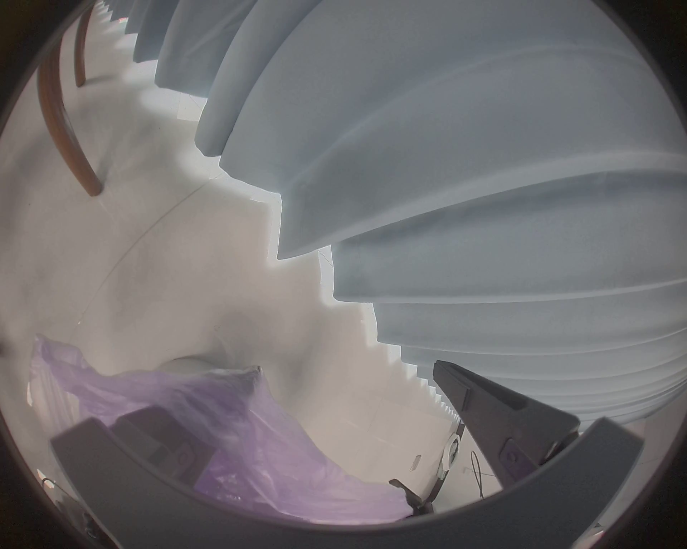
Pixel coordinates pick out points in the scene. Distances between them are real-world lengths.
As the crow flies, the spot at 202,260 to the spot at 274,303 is 15.9 cm.
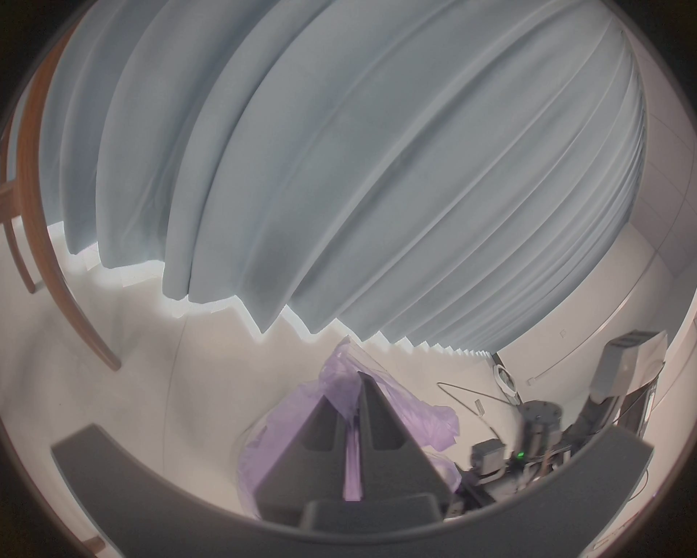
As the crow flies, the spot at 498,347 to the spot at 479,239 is 212.2 cm.
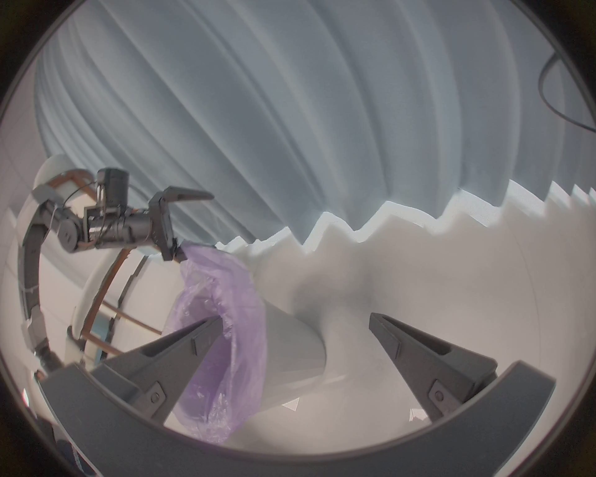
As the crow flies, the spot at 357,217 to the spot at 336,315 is 23.9 cm.
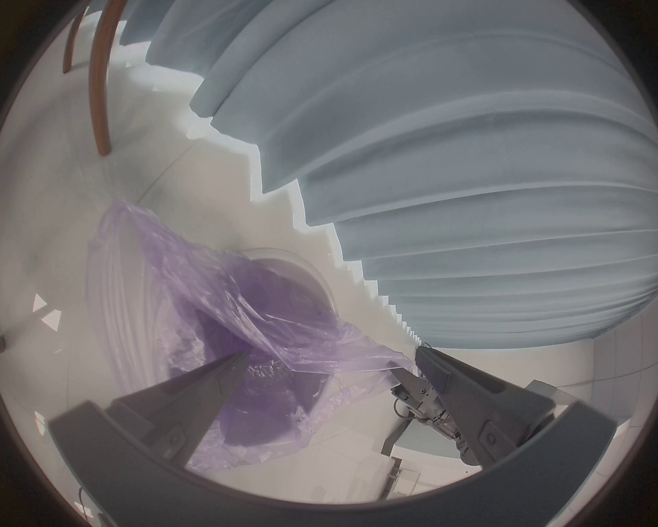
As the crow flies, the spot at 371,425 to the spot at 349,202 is 131.5 cm.
